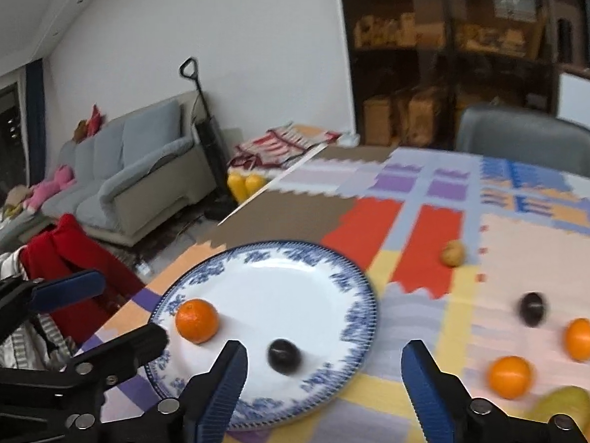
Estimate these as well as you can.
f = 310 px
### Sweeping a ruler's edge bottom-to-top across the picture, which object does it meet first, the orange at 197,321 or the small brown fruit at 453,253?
The orange

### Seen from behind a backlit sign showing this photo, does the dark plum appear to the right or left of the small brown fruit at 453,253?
Right

